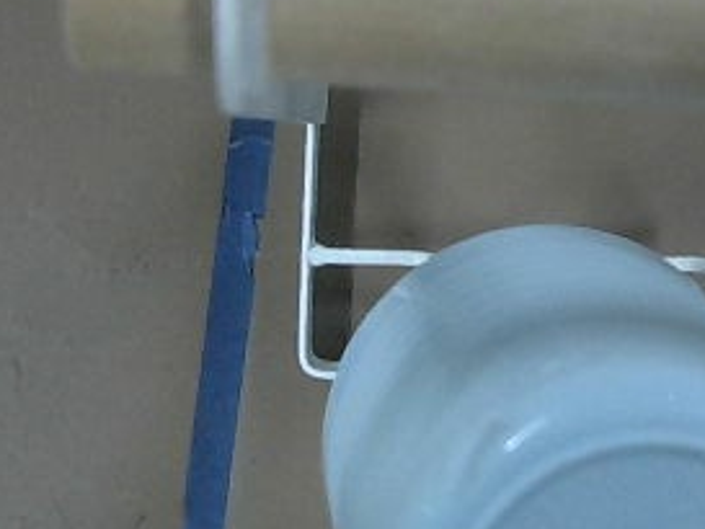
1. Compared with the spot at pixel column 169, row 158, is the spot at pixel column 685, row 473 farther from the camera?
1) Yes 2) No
2) No
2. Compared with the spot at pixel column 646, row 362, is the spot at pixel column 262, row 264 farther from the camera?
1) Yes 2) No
1) Yes
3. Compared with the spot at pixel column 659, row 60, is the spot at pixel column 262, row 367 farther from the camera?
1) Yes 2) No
1) Yes
